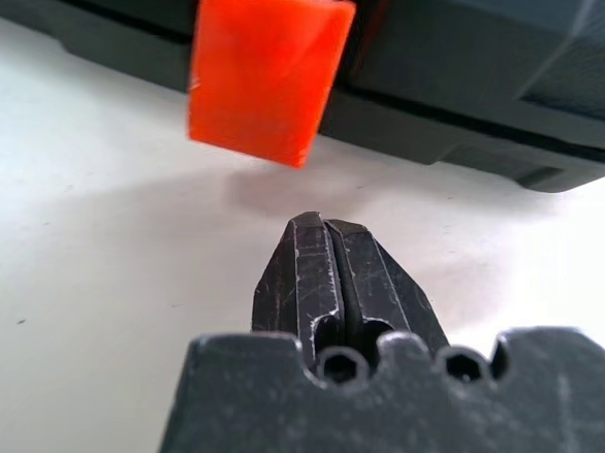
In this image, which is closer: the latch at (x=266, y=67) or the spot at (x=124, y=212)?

the latch at (x=266, y=67)

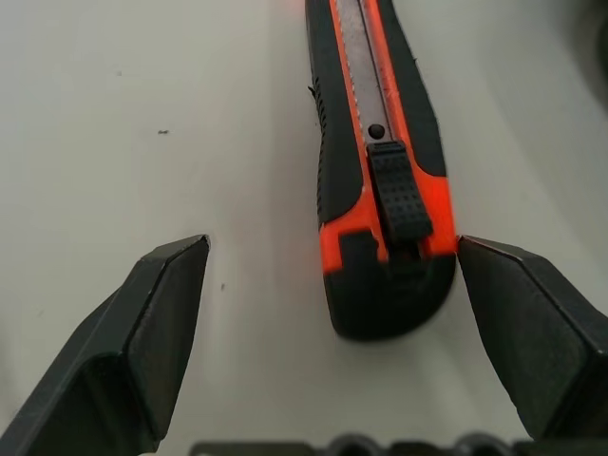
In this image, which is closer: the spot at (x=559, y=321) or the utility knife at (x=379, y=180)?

the spot at (x=559, y=321)

